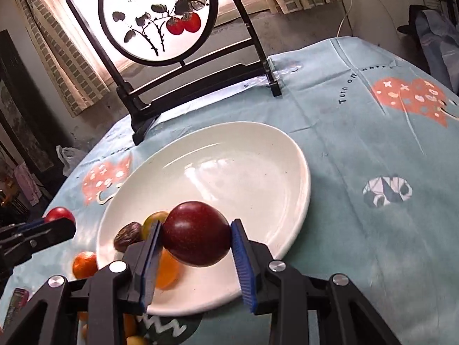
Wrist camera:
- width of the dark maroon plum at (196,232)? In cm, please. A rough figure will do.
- Around 4cm, I'd say.
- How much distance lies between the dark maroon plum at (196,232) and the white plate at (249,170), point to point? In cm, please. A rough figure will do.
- Around 16cm, point to point.
